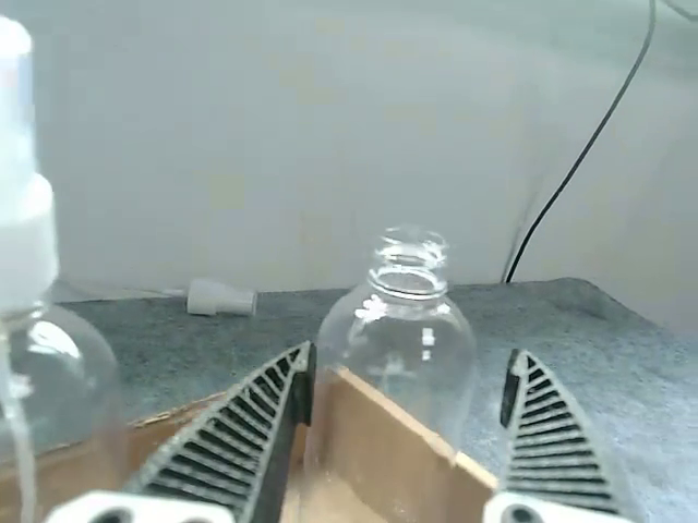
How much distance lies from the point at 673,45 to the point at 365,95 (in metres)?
0.277

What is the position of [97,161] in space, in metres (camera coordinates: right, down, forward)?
(-0.153, -0.058, 0.287)

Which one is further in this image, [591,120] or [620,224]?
[620,224]

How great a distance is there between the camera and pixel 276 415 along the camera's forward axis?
0.336 feet

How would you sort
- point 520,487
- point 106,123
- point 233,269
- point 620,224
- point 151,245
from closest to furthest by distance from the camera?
point 520,487
point 106,123
point 151,245
point 233,269
point 620,224

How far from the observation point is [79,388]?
9.2cm

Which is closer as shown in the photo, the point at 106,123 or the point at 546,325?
the point at 106,123

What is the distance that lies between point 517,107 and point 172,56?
25.1 cm

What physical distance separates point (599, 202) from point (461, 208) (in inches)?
5.82

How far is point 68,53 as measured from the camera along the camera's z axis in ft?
0.859

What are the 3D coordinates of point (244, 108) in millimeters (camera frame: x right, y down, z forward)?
(-73, -96, 308)

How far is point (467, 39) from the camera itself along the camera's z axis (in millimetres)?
347

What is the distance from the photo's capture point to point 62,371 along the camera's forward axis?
0.089 meters

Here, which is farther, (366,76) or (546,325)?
(546,325)

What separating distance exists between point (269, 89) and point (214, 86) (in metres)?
0.034

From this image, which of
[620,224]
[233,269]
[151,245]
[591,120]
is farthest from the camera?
[620,224]

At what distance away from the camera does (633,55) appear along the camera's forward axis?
40.3 centimetres

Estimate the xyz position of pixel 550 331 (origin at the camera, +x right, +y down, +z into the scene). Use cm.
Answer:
(13.3, 4.9, 34.7)

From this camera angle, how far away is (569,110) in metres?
0.404

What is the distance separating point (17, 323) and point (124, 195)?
0.789ft

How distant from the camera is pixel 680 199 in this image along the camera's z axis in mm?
493

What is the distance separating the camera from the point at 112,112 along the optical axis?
0.922 ft

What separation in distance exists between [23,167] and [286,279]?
0.962 feet
